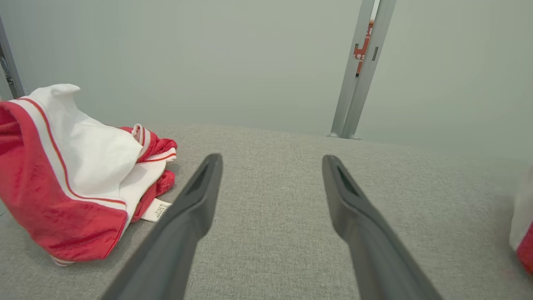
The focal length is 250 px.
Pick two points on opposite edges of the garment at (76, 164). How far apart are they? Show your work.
Actual span ≈ 13.5 cm
Edges: (11, 100), (134, 220)
Apparent span = √((134 − 11)² + (220 − 100)²) = 172 px
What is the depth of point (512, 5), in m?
0.574
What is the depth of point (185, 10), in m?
0.629
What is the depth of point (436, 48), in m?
0.635
